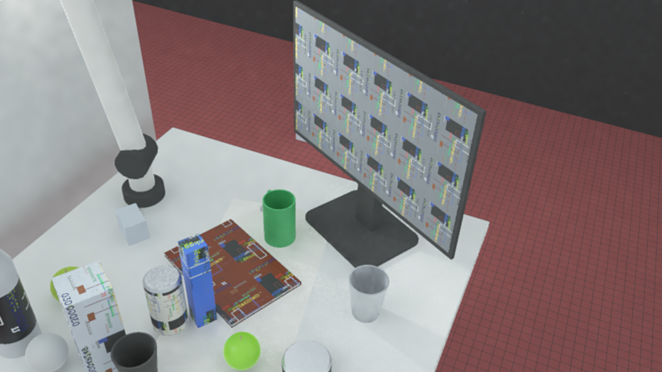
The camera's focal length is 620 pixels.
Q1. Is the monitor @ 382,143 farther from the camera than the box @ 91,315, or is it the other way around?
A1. the monitor

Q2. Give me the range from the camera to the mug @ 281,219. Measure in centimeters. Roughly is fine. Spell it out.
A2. one hundred twenty-six centimetres

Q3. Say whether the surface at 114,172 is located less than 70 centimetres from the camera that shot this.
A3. nope

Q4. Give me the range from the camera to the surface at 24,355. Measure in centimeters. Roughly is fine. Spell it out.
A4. one hundred seven centimetres

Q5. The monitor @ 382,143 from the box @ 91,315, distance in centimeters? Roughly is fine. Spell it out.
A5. fifty-nine centimetres

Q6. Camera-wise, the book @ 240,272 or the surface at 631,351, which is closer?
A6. the book @ 240,272

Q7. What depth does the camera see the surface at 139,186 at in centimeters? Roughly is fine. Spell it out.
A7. one hundred thirty-seven centimetres

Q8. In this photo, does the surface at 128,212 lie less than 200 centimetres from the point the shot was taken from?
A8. yep

